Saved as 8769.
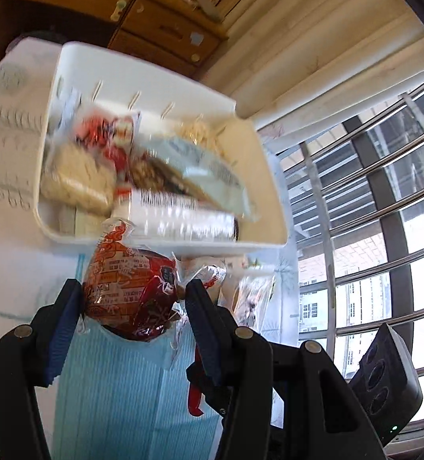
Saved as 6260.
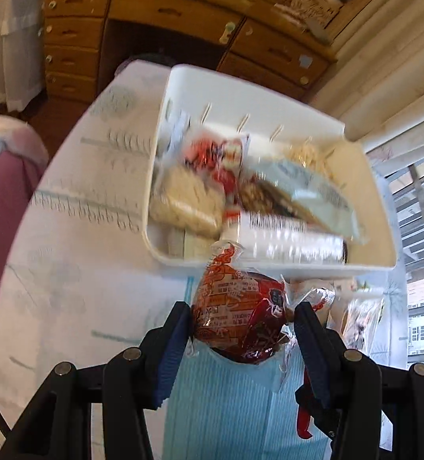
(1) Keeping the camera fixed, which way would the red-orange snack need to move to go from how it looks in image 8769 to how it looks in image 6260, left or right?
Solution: Right
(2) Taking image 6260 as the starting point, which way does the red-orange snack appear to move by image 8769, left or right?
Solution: Left
